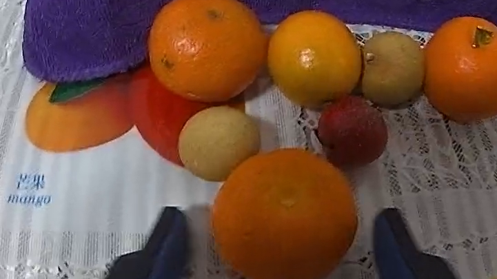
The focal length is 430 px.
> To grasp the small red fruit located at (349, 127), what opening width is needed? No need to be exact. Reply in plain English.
About 2 centimetres across.
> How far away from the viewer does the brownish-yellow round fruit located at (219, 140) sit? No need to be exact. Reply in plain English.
Roughly 13 centimetres.
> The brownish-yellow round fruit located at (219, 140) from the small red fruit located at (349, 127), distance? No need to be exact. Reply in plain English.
roughly 4 centimetres
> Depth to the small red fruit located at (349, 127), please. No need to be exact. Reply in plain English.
Maybe 13 centimetres.
